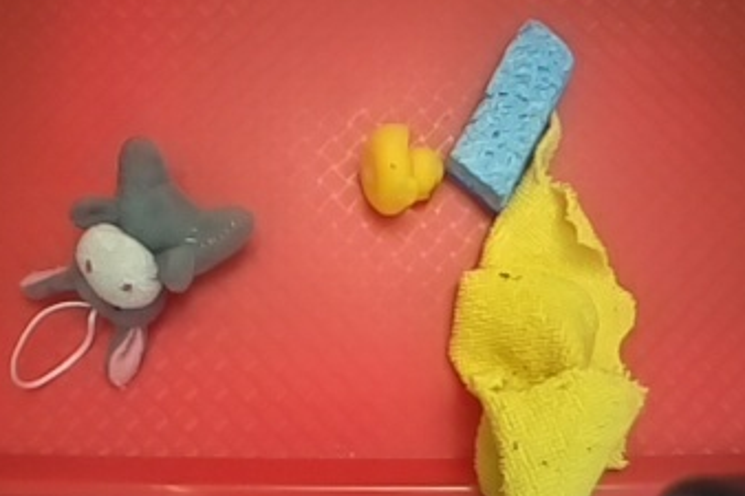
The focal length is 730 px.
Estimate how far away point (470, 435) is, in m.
0.282
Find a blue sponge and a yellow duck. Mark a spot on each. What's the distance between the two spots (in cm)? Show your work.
Blue sponge: pixel (510, 113), depth: about 27.2 cm
Yellow duck: pixel (397, 170), depth: about 26.3 cm
Gap across the image: about 4.8 cm
Depth gap = 27.2 - 26.3 = 0.9 cm
Total distance = sqrt(gap across the image^2 + depth gap^2) = sqrt(4.8^2 + 0.9^2) = 4.9 cm
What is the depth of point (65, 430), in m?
0.278
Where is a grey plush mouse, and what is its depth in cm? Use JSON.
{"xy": [133, 259], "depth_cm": 24.9}
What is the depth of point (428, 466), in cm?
27.7
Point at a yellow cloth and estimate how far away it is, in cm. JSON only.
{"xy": [547, 360], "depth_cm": 25.5}
